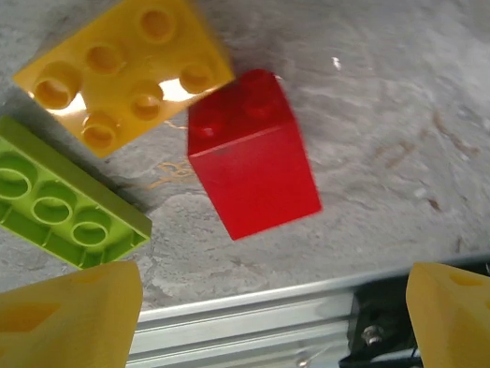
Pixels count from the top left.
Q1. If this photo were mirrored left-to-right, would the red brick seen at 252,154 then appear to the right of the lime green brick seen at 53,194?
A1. no

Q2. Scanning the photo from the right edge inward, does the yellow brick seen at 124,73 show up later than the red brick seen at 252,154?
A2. yes

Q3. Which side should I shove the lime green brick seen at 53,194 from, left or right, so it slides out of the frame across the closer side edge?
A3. right

